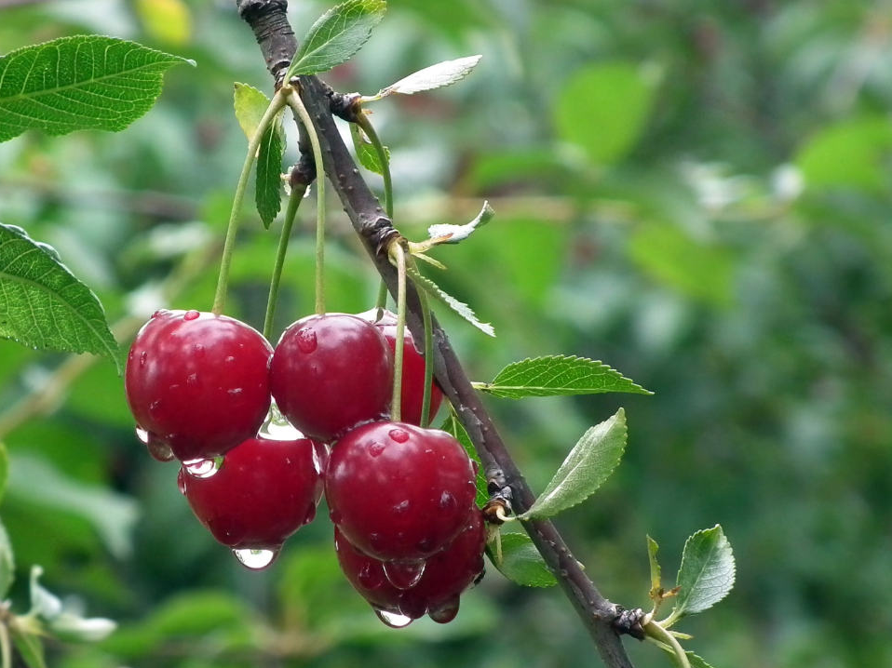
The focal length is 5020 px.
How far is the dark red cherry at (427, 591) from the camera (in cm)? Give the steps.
Opposite edges: (338, 563), (484, 563)
Actual span: about 1.9 cm
Apparent span = 484 - 338 = 146 px
Depth = focal length * actual span / apparent span = 5020 * 1.9 / 146 = 65.3 cm
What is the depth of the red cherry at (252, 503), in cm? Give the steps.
Opposite edges: (178, 484), (322, 484)
Actual span: about 1.9 cm
Apparent span = 322 - 178 = 144 px
Depth = focal length * actual span / apparent span = 5020 * 1.9 / 144 = 66.2 cm
